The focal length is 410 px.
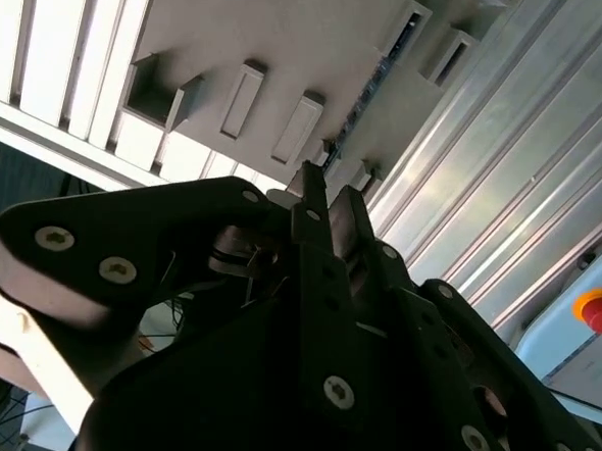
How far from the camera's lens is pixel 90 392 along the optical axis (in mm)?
64

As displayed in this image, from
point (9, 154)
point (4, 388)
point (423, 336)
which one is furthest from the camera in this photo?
point (4, 388)

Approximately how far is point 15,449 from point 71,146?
2.262 meters

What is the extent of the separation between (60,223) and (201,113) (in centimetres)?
24.5

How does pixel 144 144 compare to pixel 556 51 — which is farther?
pixel 144 144

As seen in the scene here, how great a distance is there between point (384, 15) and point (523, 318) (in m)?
0.312

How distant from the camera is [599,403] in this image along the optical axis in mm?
409

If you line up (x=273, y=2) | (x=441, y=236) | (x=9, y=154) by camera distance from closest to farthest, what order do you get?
(x=273, y=2) < (x=441, y=236) < (x=9, y=154)

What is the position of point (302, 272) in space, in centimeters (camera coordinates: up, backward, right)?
(-1.1, -9.1, 0.0)

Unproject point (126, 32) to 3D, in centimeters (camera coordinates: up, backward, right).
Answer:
(13.8, -28.4, -12.5)

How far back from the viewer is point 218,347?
0.072 m

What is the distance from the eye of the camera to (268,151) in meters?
0.317

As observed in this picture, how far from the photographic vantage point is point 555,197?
1.087 ft

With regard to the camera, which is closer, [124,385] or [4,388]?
[124,385]

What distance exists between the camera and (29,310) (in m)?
0.071

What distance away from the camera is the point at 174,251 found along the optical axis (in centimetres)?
9.7

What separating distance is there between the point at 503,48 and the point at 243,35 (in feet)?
0.587

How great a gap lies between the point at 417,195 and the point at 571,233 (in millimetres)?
140

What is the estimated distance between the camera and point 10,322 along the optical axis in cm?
7.5

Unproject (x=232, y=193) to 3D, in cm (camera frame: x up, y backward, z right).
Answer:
(0.9, -11.2, -1.9)

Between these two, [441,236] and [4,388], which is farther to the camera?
[4,388]

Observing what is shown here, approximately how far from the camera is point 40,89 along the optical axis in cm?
31.0

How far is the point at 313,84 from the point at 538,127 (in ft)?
0.563
